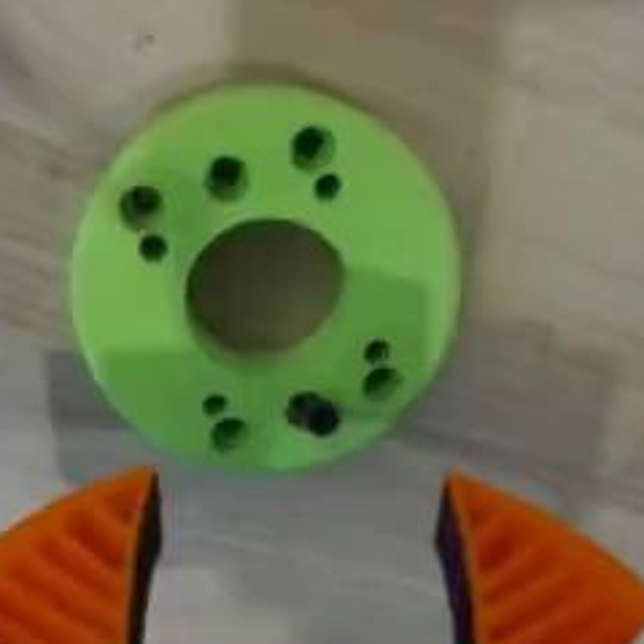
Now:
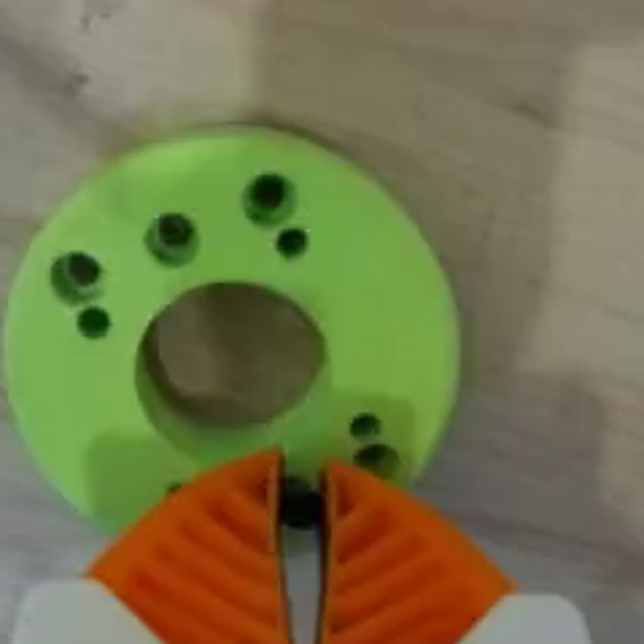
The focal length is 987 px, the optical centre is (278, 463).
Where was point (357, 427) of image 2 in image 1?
[370, 351]
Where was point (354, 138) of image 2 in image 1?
[377, 102]
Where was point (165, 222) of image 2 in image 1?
[219, 163]
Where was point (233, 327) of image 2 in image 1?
[270, 259]
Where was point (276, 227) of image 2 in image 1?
[315, 173]
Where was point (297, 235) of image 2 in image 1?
[332, 181]
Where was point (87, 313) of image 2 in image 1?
[148, 239]
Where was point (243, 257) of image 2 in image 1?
[286, 197]
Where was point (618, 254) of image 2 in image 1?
[593, 212]
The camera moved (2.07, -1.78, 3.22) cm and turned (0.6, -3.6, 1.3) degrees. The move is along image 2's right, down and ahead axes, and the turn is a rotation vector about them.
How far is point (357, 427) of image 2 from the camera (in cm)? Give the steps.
Same point in image 1: (370, 351)
Lens distortion: small
Without the rotation = (370, 351) rotated by (-0.6, 3.6, -1.3) degrees = (430, 358)
Shift in x = 430 - 357 = 73 px
Pixels from centre = 430 - 278 = 152 px
Depth = (focal length * move right - pixels from centre * move ahead) / shift = (987 * 2.07 - 152 * 3.22) / 73 = (2043.09 - 489.44) / 73 = 1553.65 / 73 = 21.3 cm
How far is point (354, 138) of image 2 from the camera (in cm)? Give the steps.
Same point in image 1: (377, 102)
Lens distortion: small
Without the rotation = (377, 102) rotated by (-0.6, 3.6, -1.3) degrees = (431, 108)
Shift in x = 431 - 354 = 77 px
Pixels from centre = 431 - 278 = 153 px
Depth = (focal length * move right - pixels from centre * move ahead) / shift = (987 * 2.07 - 153 * 3.22) / 77 = (2043.09 - 492.66) / 77 = 1550.43 / 77 = 20.1 cm
